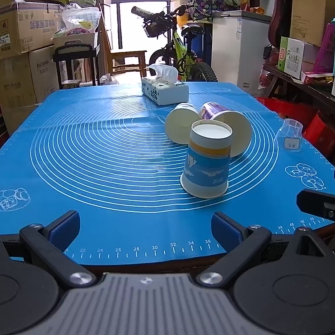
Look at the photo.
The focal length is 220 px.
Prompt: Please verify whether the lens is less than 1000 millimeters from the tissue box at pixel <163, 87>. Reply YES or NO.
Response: YES.

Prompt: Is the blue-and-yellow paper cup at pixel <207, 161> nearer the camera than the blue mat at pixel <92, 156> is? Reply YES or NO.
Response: YES.

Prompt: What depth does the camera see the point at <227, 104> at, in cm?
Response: 58.5 centimeters.

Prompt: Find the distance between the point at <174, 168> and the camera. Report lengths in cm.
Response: 34.5 centimeters.

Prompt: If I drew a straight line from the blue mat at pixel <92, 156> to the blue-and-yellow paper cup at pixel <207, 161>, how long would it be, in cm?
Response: 20.2 centimeters.

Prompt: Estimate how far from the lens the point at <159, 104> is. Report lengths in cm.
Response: 55.9 centimeters.

